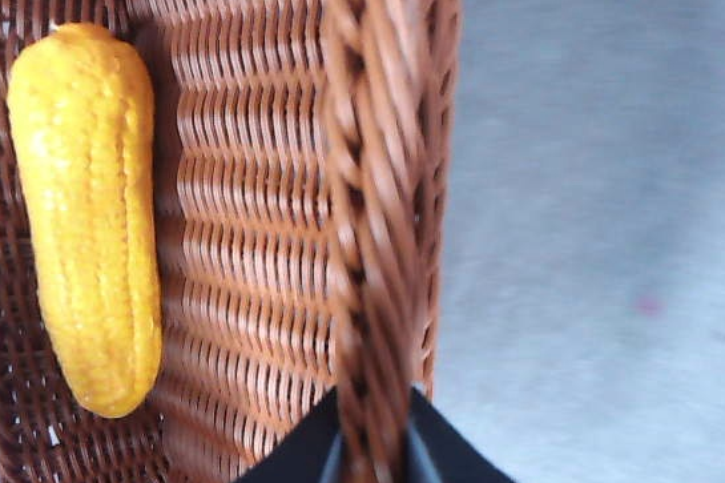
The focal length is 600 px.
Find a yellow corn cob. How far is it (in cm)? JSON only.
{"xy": [89, 212], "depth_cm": 20.7}
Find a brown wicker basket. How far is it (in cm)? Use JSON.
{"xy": [250, 230], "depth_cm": 19.4}
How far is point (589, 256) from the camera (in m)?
0.317
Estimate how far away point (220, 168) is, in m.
0.201
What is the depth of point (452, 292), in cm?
33.3
